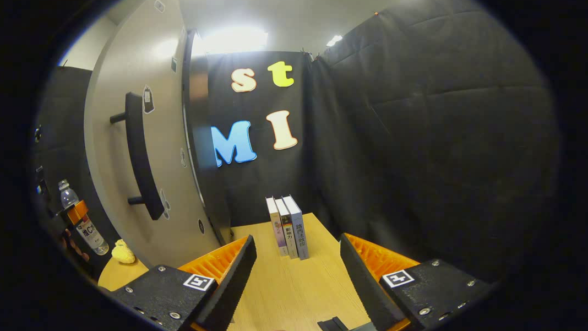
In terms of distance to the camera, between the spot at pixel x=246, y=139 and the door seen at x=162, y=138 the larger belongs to the spot at pixel x=246, y=139.
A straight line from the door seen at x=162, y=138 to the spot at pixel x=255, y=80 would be 106.9 cm long.
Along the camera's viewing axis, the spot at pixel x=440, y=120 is 43.6 cm out.
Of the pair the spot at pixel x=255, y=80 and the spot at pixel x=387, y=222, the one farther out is the spot at pixel x=255, y=80.
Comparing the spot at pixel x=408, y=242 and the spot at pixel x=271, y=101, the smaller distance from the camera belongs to the spot at pixel x=408, y=242.
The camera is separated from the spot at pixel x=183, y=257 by 21.2 cm.
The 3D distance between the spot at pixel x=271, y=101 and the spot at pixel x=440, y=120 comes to 102.1 cm.
